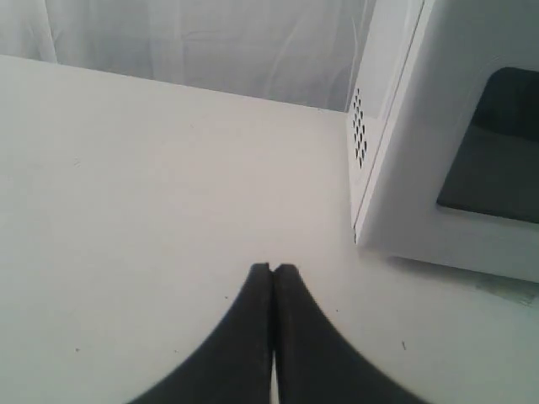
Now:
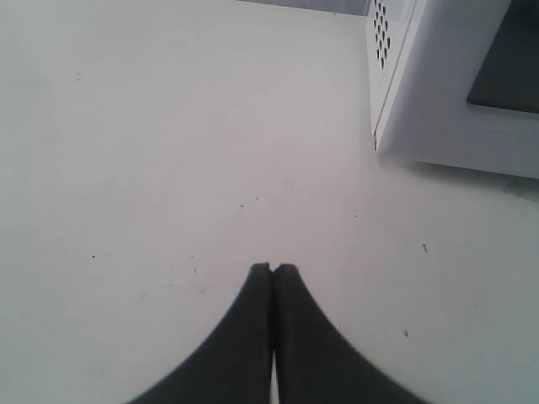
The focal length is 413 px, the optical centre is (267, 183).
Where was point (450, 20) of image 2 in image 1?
[417, 135]
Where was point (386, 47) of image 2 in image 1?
[364, 149]
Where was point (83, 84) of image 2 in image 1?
[79, 169]
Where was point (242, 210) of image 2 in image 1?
[225, 301]
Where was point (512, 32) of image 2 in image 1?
[472, 147]
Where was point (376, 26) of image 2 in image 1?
[355, 127]
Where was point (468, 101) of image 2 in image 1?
[438, 203]
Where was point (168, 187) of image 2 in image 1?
[154, 274]
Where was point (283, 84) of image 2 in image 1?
[269, 175]
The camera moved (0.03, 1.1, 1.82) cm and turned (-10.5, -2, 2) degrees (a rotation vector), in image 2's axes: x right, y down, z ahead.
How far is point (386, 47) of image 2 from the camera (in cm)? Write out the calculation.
In image 1: (364, 149)
Lens distortion: small
Corrected for the turn = (364, 149) rotated by (10.5, 2, -2) degrees = (380, 66)
Shift in y = 66 − 47 = 19 px
Pixels from centre = 66 − 183 = -117 px
Depth = (focal length × move down − pixels from centre × move ahead) ÷ shift = (413 × 1.1 − (-117) × 1.82) ÷ 19 = (454.3 − (-212.94)) ÷ 19 = 667.24 ÷ 19 = 35.1 cm
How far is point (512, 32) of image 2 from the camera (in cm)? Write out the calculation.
In image 1: (472, 147)
Lens distortion: small
Corrected for the turn = (472, 147) rotated by (10.5, 2, -2) degrees = (495, 59)
Shift in y = 59 − 32 = 27 px
Pixels from centre = 59 − 183 = -124 px
Depth = (focal length × move down − pixels from centre × move ahead) ÷ shift = (413 × 1.1 − (-124) × 1.82) ÷ 27 = (454.3 − (-225.68)) ÷ 27 = 679.98 ÷ 27 = 25.2 cm
